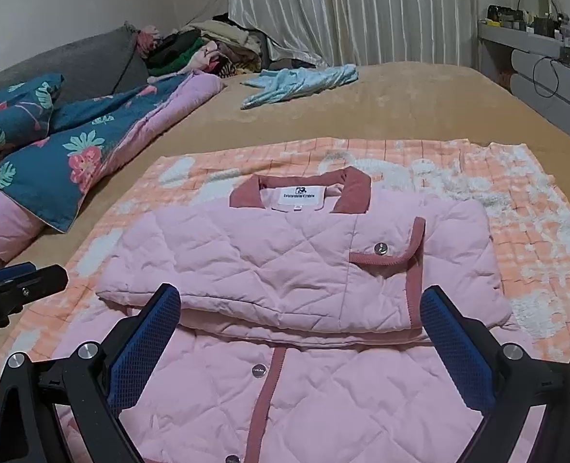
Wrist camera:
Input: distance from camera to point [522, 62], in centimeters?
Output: Roughly 126.8cm.
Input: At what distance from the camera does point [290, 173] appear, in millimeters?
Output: Roughly 602mm.
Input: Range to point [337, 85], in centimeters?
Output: Roughly 109.1cm.
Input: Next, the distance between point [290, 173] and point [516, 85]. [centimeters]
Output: Roughly 198.3cm.
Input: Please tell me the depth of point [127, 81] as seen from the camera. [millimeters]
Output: Roughly 1626mm.
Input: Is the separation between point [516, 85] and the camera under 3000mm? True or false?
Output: True.
